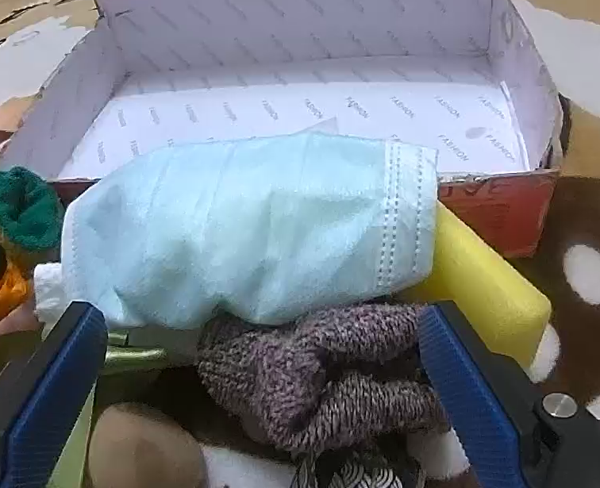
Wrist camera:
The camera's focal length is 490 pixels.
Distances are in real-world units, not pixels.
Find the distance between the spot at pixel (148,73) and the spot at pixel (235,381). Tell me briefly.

Roughly 28.6 centimetres.

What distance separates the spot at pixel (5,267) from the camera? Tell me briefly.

18.0 centimetres or so.

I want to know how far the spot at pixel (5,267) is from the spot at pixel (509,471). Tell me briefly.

My estimate is 19.5 centimetres.

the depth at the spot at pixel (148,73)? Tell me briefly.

Somewhere near 34.9 centimetres.

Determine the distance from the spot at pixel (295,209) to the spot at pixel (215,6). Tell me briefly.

~22.2 centimetres

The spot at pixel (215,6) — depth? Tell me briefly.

Depth: 29.9 centimetres.

